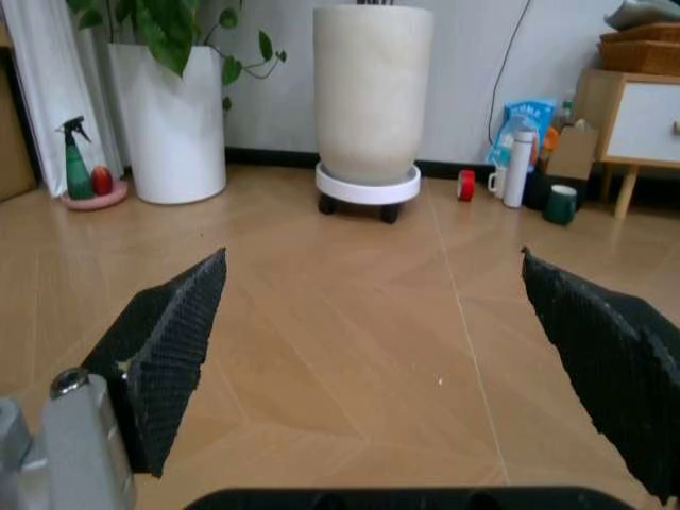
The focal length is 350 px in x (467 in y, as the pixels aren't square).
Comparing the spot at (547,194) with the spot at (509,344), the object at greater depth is the spot at (547,194).
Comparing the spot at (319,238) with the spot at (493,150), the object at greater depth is the spot at (493,150).
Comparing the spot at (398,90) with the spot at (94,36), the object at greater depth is the spot at (94,36).
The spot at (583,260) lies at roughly 1033 mm from the camera.
